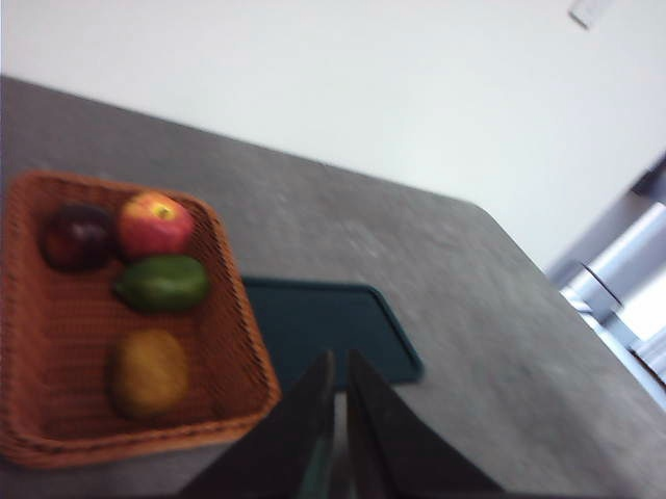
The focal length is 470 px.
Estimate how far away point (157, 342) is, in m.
0.375
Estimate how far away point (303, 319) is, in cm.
57.1
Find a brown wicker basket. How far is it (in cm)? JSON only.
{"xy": [61, 312], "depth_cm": 40.9}
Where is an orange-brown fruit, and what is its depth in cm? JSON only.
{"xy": [151, 370], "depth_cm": 35.8}
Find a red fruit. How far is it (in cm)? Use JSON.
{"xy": [155, 220], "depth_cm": 45.4}
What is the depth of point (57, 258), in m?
0.420
